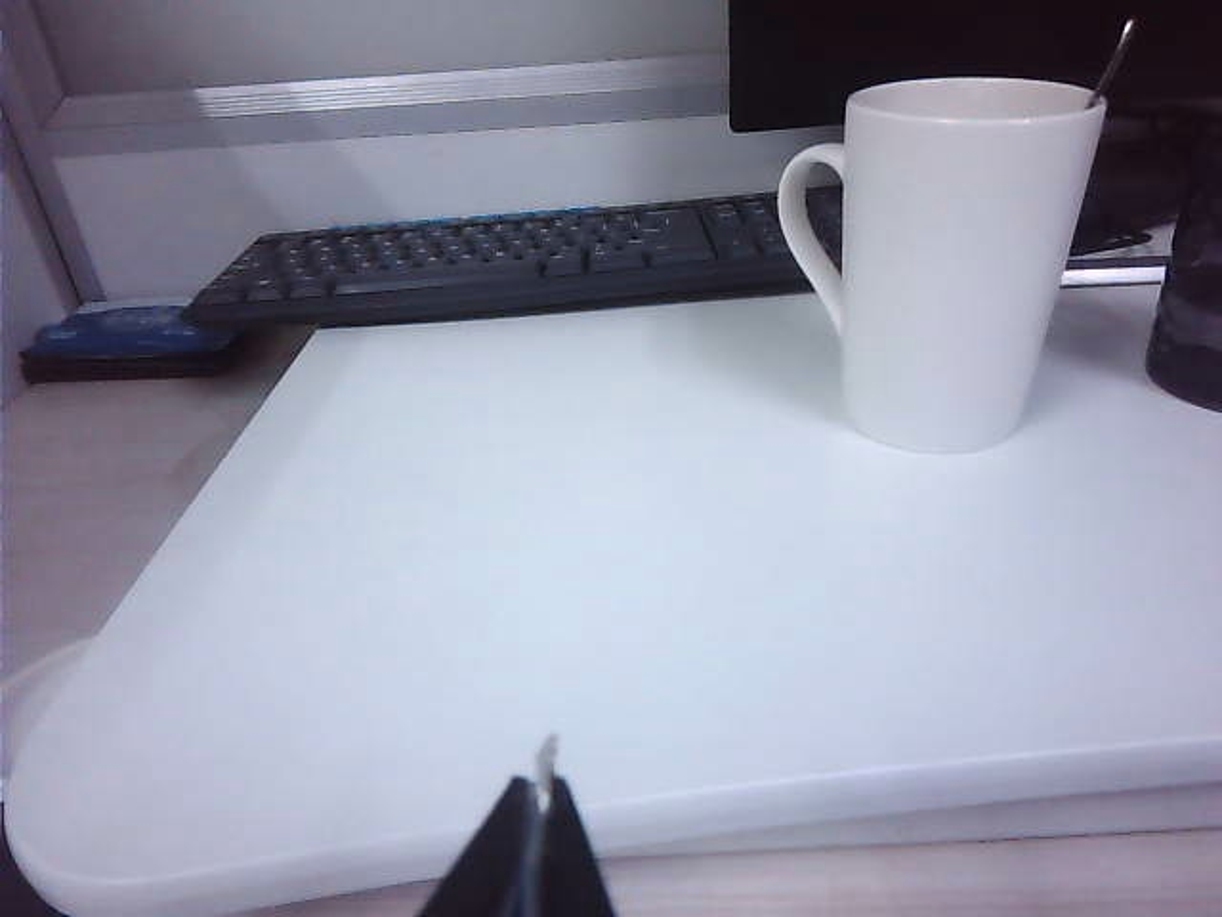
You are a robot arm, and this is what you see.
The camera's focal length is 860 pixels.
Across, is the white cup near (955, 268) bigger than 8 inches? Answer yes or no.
no
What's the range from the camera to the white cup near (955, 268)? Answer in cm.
Around 29.5 centimeters.
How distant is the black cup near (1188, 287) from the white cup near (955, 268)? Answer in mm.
It's about 123 millimeters.
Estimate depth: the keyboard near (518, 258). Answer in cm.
Its depth is about 49.8 centimeters.
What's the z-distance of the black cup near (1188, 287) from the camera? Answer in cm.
Looks like 34.6 centimeters.
